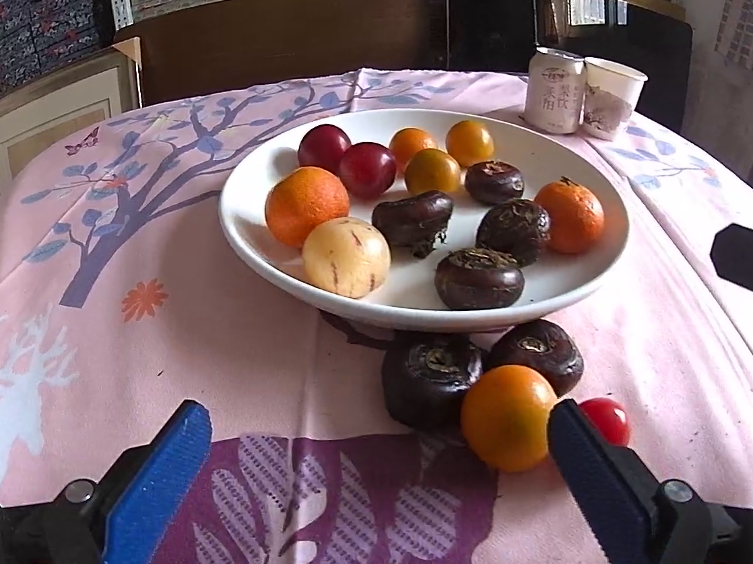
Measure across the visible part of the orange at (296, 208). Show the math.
Actual size ~ 4.5 cm
Edges: (268, 228), (339, 180)
Size in pixels = sqrt((339 - 268)**2 + (228 - 180)**2) = 86 px
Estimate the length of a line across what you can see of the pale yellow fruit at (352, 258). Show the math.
Actual size ~ 4.1 cm
Edges: (304, 242), (388, 270)
Size in pixels = sqrt((388 - 304)**2 + (270 - 242)**2) = 89 px
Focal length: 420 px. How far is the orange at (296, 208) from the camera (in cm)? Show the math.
Distance from the camera = focal length * actual size / size in pixels = 420 * 4.5 / 86 = 22.0 cm
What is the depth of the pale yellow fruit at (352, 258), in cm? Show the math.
Distance from the camera = focal length * actual size / size in pixels = 420 * 4.1 / 89 = 19.3 cm
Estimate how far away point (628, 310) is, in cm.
20.5
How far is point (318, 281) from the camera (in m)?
0.188
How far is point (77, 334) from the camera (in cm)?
19.5
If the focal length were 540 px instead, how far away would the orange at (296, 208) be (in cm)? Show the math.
Distance from the camera = focal length * actual size / size in pixels = 540 * 4.5 / 86 = 28.3 cm
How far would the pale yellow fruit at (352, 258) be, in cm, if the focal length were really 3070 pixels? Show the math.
Distance from the camera = focal length * actual size / size in pixels = 3070 * 4.1 / 89 = 141.4 cm
